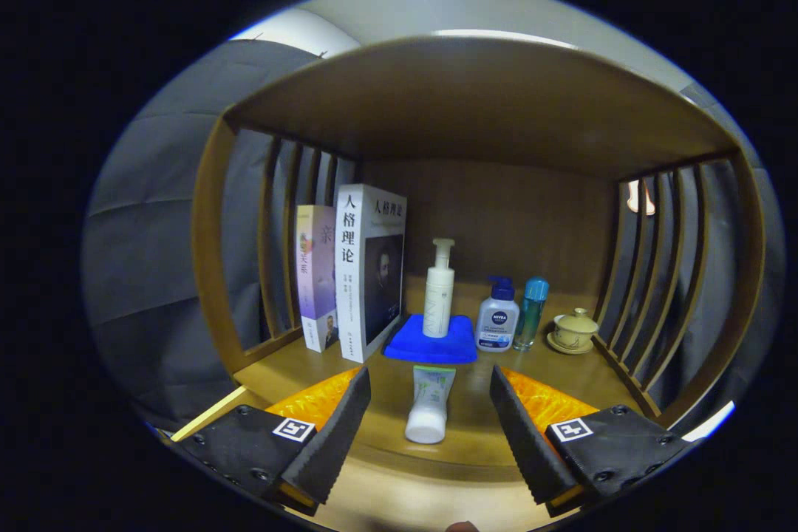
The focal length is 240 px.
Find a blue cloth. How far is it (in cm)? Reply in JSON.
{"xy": [431, 341], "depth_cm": 35.4}
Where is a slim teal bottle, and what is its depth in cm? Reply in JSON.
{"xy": [530, 313], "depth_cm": 35.7}
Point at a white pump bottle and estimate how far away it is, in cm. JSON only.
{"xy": [437, 290], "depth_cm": 36.7}
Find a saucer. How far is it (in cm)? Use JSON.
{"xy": [570, 349], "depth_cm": 34.7}
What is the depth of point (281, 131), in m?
0.224
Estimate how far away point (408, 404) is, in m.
0.239
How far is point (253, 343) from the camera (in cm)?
62.2
